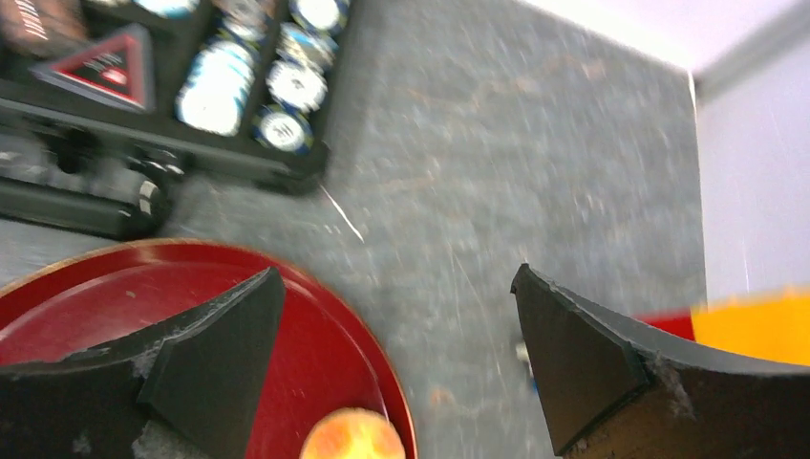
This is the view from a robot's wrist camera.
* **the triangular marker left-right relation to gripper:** left
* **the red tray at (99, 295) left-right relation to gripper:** left
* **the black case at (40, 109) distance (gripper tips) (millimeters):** 258
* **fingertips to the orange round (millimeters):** 151
